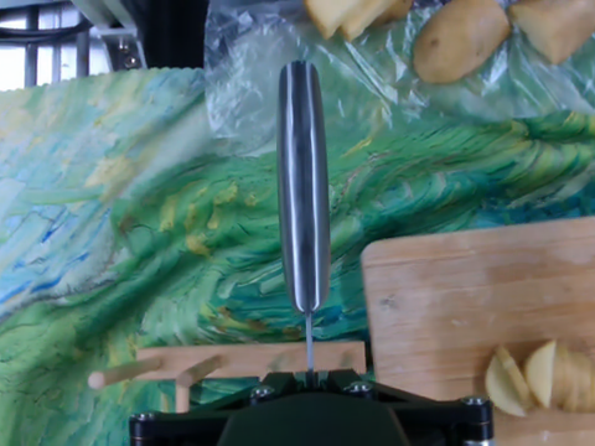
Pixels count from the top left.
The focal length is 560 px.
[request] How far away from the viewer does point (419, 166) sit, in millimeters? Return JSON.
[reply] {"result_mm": 400}
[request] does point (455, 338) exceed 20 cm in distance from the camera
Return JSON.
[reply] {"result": true}
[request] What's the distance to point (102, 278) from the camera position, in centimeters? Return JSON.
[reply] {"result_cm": 40.7}
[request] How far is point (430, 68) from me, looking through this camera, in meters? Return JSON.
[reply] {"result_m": 0.412}
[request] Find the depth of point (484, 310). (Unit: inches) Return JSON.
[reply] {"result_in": 14.6}
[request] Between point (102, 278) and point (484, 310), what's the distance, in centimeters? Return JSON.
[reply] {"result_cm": 26.8}
